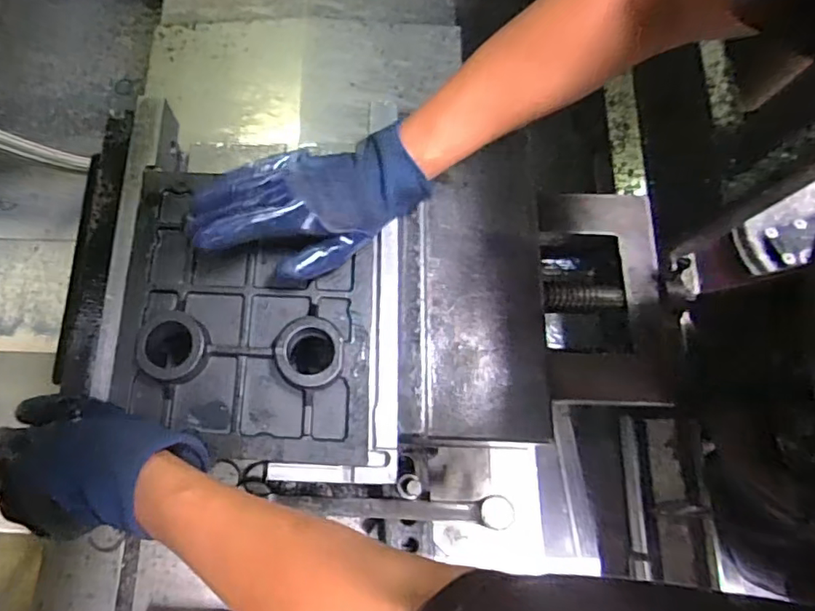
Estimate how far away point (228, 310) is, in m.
0.443
